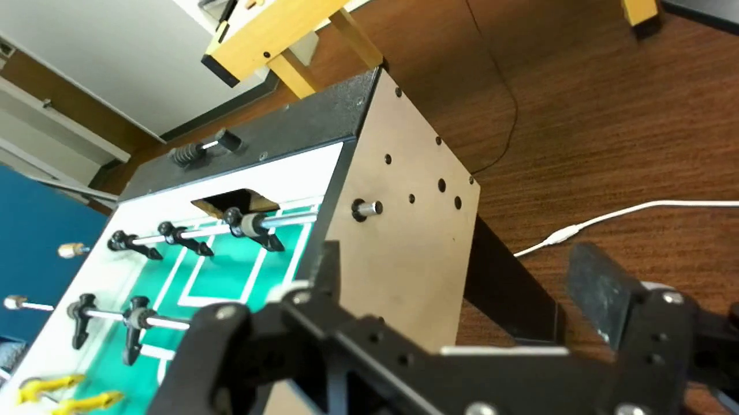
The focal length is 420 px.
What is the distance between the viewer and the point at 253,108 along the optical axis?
298.9 cm

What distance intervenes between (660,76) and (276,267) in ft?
4.070

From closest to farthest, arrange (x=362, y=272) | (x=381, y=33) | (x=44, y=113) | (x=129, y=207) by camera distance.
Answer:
(x=362, y=272), (x=129, y=207), (x=381, y=33), (x=44, y=113)

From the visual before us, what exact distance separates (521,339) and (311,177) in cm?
73.3

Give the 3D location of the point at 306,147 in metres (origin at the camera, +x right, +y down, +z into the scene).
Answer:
(-0.082, -0.075, 0.522)

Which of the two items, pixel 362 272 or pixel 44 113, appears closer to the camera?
pixel 362 272

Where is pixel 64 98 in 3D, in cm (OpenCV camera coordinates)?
(-239.6, -85.4, 329.4)

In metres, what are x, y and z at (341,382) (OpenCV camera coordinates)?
(-0.007, 0.040, 0.098)

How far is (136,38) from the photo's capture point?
2763 millimetres

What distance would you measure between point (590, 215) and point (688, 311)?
1.159 metres

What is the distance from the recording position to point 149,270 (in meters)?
0.876

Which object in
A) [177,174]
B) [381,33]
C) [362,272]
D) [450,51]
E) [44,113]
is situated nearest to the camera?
[362,272]

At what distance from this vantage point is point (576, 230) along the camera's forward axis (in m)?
1.148

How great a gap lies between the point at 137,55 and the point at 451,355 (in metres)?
3.380

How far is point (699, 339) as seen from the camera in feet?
0.365

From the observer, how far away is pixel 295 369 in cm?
11.7

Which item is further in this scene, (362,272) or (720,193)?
(720,193)

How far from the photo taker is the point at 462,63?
5.944 ft

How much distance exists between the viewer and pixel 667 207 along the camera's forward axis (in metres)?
1.041

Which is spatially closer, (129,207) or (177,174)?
(177,174)

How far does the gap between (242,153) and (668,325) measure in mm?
601

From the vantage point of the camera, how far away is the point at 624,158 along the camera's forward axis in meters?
1.170
